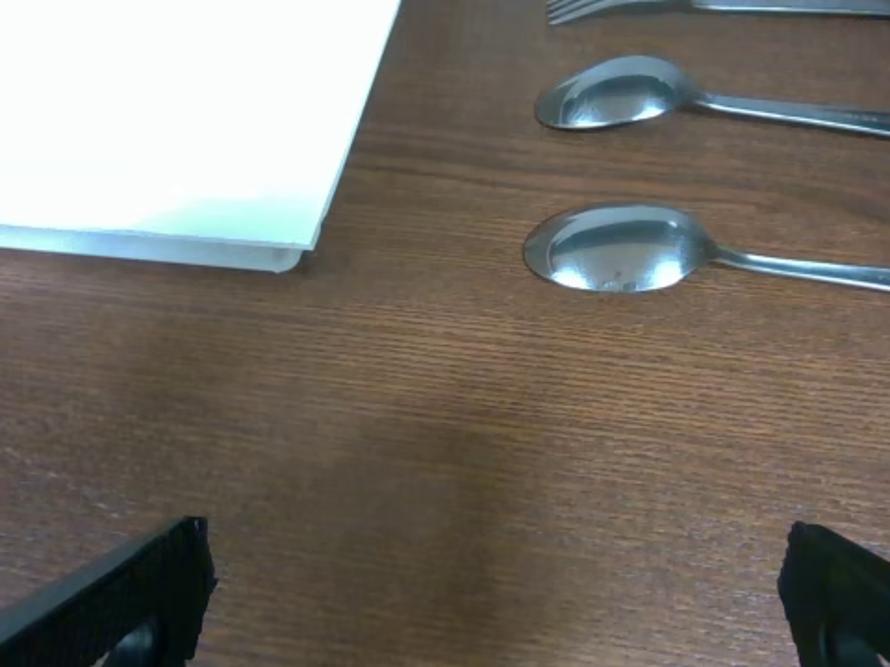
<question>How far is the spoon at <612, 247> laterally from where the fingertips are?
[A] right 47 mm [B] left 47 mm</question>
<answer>A</answer>
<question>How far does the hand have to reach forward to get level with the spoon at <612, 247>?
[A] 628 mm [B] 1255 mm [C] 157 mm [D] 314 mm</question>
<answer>C</answer>
